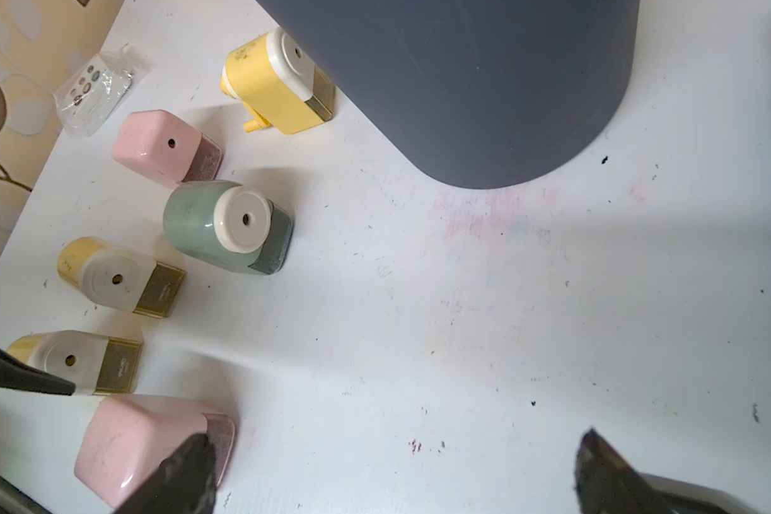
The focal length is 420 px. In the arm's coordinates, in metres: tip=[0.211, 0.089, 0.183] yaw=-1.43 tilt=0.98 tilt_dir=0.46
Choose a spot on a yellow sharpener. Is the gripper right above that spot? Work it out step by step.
Yellow sharpener: pixel (273, 76)
Where the gripper would land: (532, 452)
Offset right in the picture ≈ -0.167 m
Offset up in the picture ≈ 0.263 m
Picture right, in the arm's axes = (cos(yaw), sin(yaw)) = (cos(-1.43), sin(-1.43)) = (0.140, -0.990)
Picture up, in the arm's axes = (-sin(yaw), cos(yaw)) = (0.990, 0.140)
Move = offset right × picture right + offset up × picture up = -0.167 × (0.140, -0.990) + 0.263 × (0.990, 0.140) = (0.237, 0.202) m
Goal = tip + move = (0.211, 0.089) + (0.237, 0.202) = (0.448, 0.291) m
Distance to move = √(0.237² + 0.202²) = 0.311 m
Lined up (within 0.02 m)? 0.311 ≥ 0.02, so no
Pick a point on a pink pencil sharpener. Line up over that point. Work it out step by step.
Pink pencil sharpener: pixel (159, 147)
Where the gripper would land: (532, 452)
Offset right in the picture ≈ -0.306 m
Offset up in the picture ≈ 0.241 m
Picture right, in the arm's axes = (cos(yaw), sin(yaw)) = (cos(-1.43), sin(-1.43)) = (0.140, -0.990)
Picture up, in the arm's axes = (-sin(yaw), cos(yaw)) = (0.990, 0.140)
Move = offset right × picture right + offset up × picture up = -0.306 × (0.140, -0.990) + 0.241 × (0.990, 0.140) = (0.196, 0.337) m
Goal = tip + move = (0.211, 0.089) + (0.196, 0.337) = (0.407, 0.426) m
Distance to move = √(0.196² + 0.337²) = 0.390 m
Lined up to begin with (within 0.02 m)? 0.390 ≥ 0.02, so no
